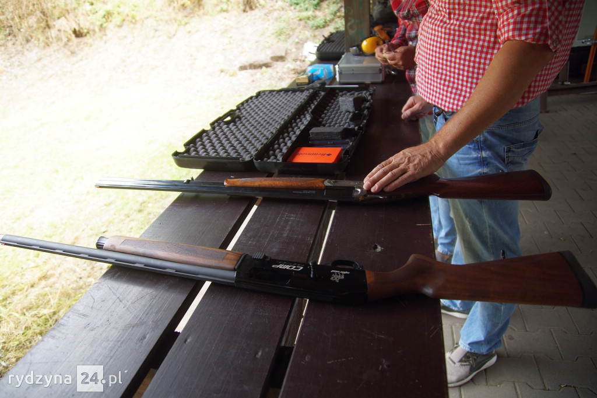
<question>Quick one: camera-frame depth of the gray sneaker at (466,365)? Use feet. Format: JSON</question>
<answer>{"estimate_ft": 5.1}</answer>
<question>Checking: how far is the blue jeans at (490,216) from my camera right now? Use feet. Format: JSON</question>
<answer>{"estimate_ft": 4.1}</answer>
